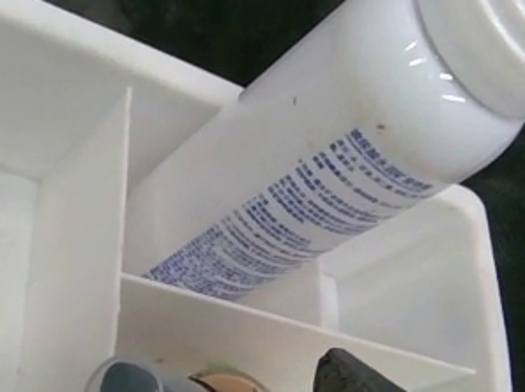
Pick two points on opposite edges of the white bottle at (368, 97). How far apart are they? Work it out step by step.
True span ≈ 4.0 cm
Endpoints: (313, 30), (442, 187)
Span in the image = sqrt((442 - 313)^2 + (187 - 30)^2) = 203 px
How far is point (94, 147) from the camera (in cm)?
20.2
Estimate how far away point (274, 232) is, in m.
0.171
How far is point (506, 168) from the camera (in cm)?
30.1
